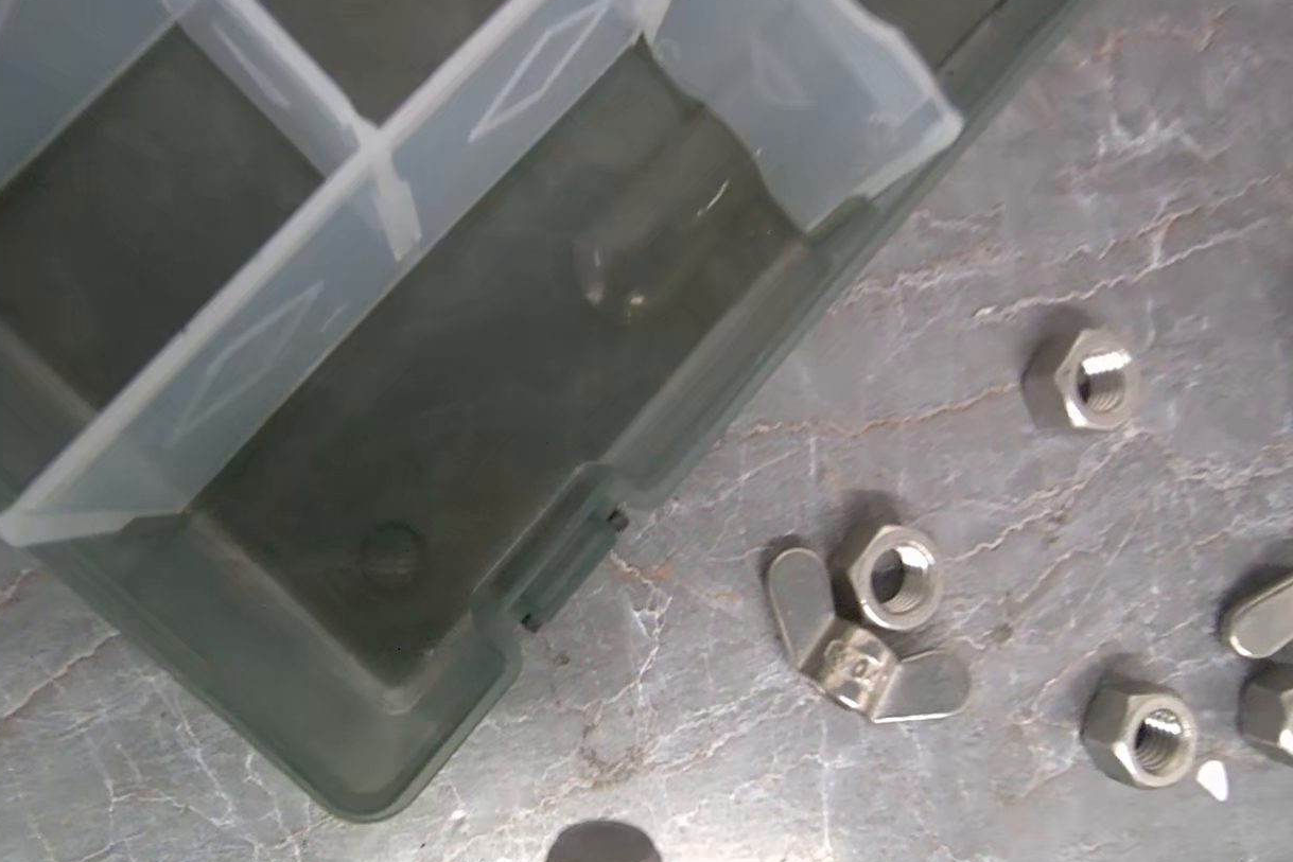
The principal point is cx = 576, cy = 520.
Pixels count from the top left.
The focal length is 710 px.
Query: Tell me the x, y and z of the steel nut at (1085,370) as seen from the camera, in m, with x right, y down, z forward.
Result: 0.128, -0.037, 0.189
